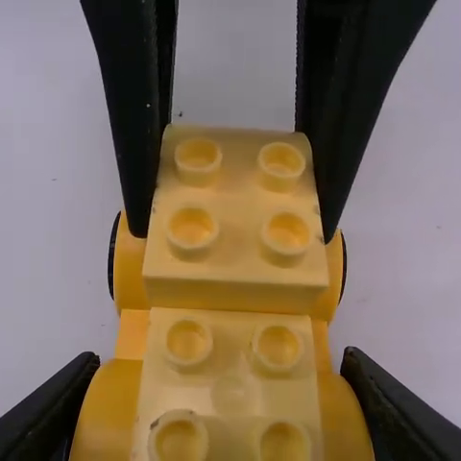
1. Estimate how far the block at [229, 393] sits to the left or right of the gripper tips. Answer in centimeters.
About 0.2 cm right, I think.
